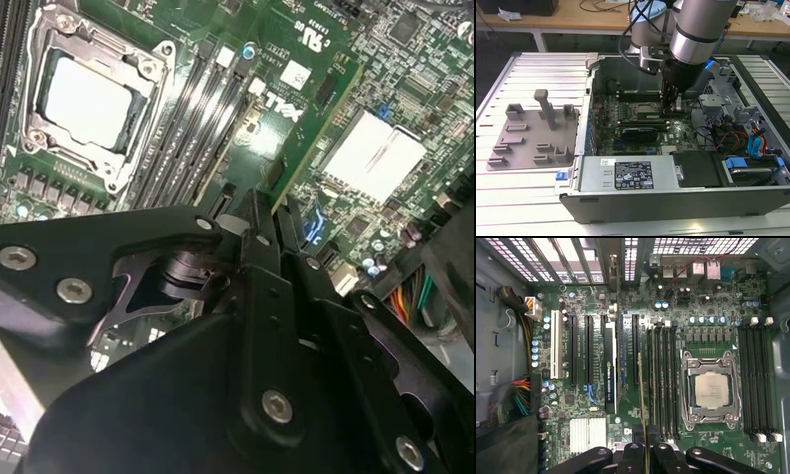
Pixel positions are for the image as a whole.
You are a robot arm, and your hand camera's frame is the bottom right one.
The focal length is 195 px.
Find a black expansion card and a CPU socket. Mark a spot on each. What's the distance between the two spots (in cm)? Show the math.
Black expansion card: pixel (610, 370), depth ≈ 18.5 cm
CPU socket: pixel (710, 389), depth ≈ 24.9 cm
Offset in the image plane ≈ 12.5 cm
Depth offset = 24.9 - 18.5 = 6.4 cm
Straight-line distance = √(offset in the image plane² + depth offset²) = √(12.5² + 6.4²) = 14.0 cm
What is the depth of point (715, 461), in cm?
10.0
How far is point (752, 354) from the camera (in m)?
0.258
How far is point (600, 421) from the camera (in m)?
0.240
